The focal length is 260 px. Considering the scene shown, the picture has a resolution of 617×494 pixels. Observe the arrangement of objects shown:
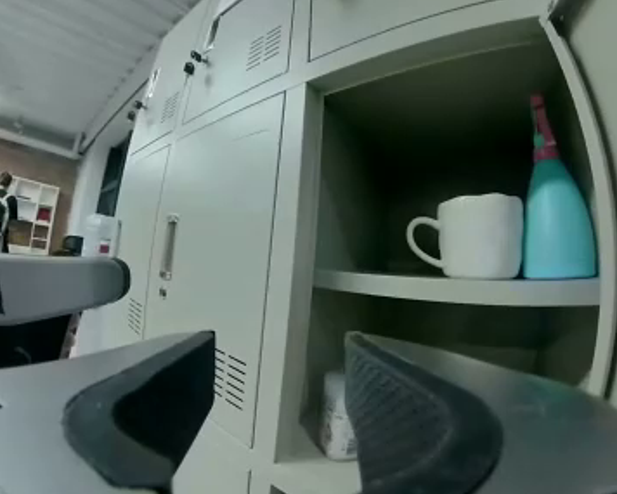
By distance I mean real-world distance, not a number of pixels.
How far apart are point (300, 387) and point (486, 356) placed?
0.429m

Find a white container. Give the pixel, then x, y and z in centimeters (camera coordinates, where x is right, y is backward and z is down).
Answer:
(335, 422), at (3.2, -26.2, 18.7)

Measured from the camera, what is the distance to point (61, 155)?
307.4cm

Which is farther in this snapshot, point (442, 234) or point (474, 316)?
point (474, 316)

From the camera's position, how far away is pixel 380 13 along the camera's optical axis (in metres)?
0.213

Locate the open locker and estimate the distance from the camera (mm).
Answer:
(422, 110), 291 mm

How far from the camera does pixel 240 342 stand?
28.3 cm

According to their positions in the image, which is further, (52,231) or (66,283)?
(52,231)

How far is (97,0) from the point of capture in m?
1.063

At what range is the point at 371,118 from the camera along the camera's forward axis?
12.79 inches

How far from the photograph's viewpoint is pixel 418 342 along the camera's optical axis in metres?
0.556

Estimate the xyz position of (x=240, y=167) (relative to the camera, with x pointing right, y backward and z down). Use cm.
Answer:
(-8.6, -31.0, -10.0)

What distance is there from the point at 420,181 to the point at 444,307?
0.879ft

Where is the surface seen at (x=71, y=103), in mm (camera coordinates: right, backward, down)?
(-3163, -2329, -1842)

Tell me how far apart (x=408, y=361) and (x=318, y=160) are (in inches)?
8.95

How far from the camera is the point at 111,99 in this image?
2408 millimetres

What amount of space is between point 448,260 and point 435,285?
7.9 centimetres

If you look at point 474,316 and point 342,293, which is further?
point 474,316

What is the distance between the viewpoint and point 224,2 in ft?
1.336
